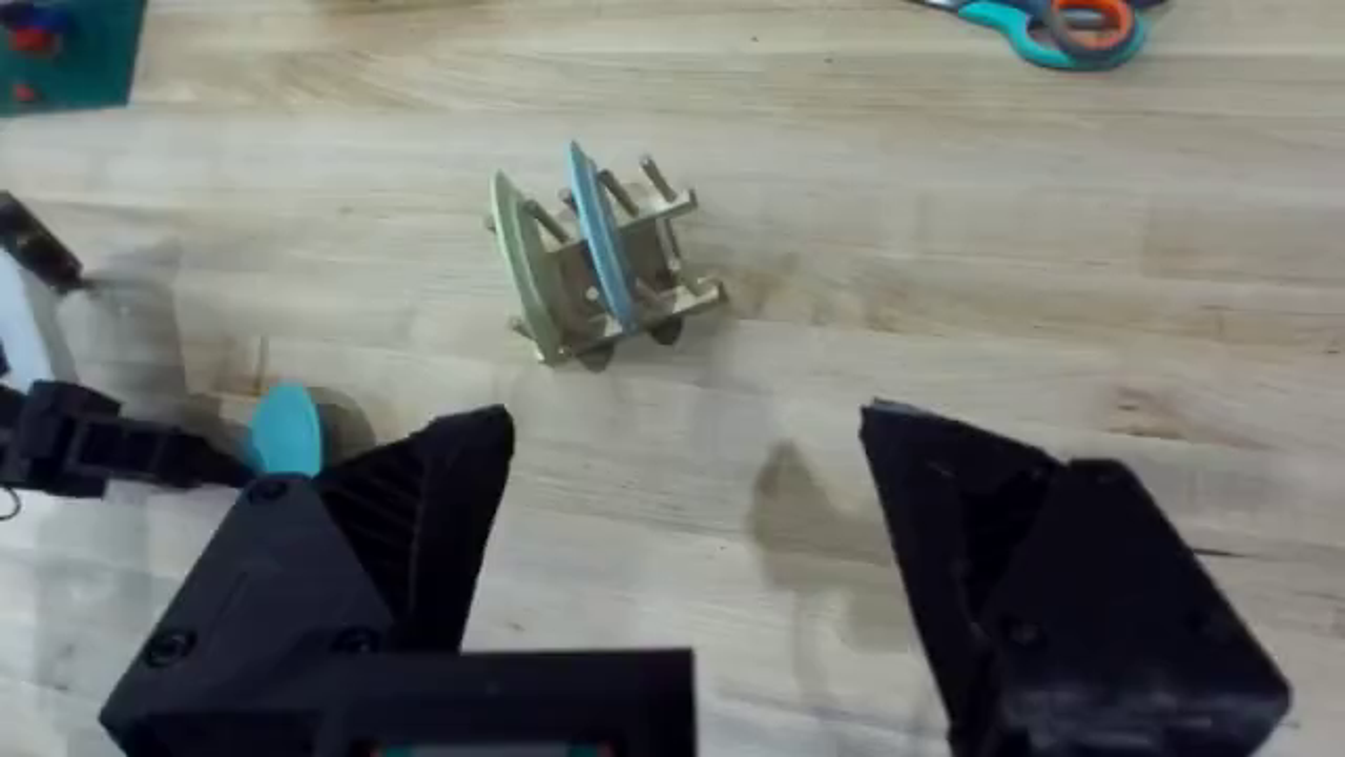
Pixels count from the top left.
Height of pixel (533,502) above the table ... 0 millimetres.
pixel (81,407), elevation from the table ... 100 millimetres.
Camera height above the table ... 470 millimetres.
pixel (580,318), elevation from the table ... 22 millimetres.
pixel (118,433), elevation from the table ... 88 millimetres.
